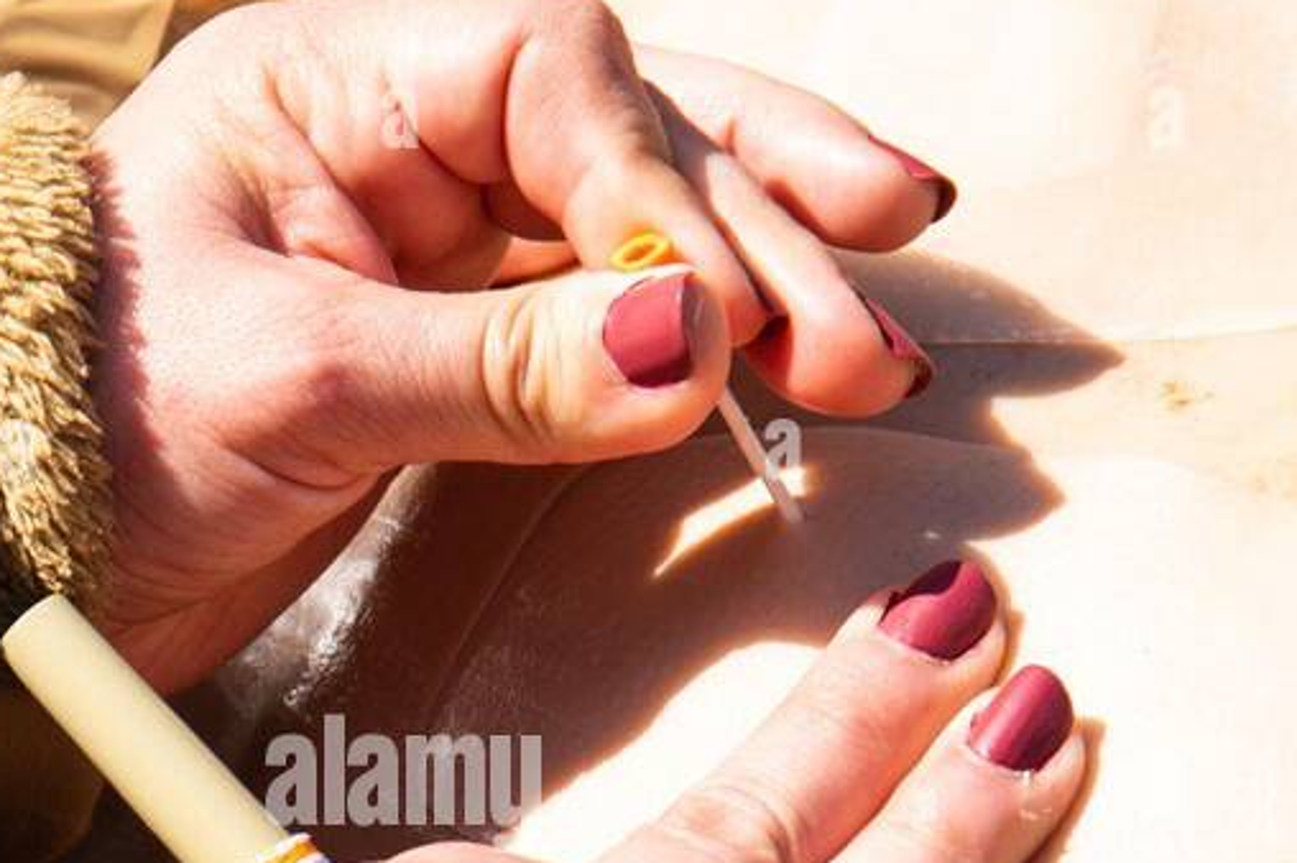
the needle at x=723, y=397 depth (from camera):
80.0 cm
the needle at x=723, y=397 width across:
0.3 cm
